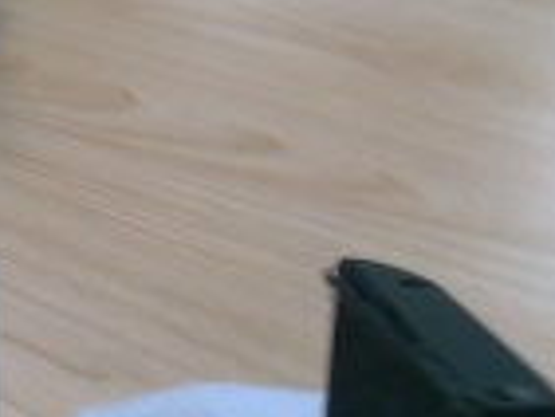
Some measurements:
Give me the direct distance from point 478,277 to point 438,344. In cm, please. About 14.7 centimeters, straight-line.
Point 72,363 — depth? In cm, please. Around 19.7 centimeters.
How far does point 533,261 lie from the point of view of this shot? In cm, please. Estimated at 23.3 centimeters.
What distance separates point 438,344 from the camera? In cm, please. 8.5 centimeters from the camera.
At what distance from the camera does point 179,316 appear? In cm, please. Around 21.0 centimeters.
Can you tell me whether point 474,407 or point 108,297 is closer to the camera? Closer: point 474,407
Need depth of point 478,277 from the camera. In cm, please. Maybe 22.8 centimeters.
